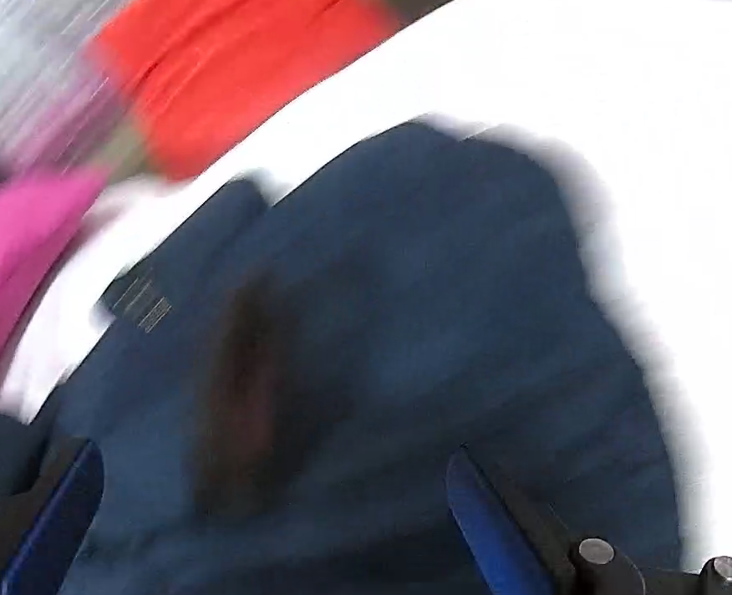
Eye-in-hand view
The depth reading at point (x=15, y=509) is 69mm.
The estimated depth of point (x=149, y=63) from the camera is 731mm.
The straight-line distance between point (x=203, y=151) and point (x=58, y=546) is 707mm.
